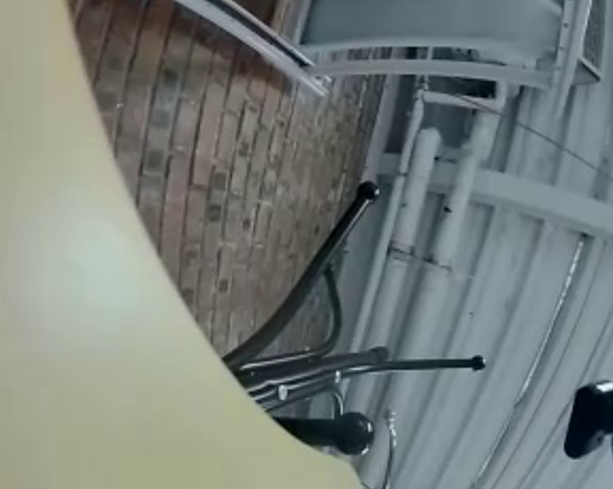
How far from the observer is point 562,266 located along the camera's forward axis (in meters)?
1.246

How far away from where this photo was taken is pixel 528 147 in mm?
1383

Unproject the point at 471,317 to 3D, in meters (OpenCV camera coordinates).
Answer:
(0.814, 0.323, 1.441)

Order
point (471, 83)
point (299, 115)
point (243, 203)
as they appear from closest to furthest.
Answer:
1. point (243, 203)
2. point (299, 115)
3. point (471, 83)

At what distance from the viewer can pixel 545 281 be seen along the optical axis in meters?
1.279

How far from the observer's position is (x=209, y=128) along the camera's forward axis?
0.764 m

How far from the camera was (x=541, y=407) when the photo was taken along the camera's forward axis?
3.894 ft

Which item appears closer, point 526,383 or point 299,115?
point 299,115

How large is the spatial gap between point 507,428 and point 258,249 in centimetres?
148.2

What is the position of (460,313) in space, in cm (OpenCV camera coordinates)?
(76.8, 30.9, 147.2)

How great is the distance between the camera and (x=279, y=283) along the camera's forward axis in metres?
1.094

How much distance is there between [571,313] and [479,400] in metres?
0.627

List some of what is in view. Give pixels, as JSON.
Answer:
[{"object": "hanger", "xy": [3, 232]}]

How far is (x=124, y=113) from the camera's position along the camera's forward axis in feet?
1.946

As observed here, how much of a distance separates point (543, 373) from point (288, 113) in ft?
5.008

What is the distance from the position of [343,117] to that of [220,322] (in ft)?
2.766

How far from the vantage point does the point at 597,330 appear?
111.5 centimetres

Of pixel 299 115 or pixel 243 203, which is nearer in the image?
pixel 243 203
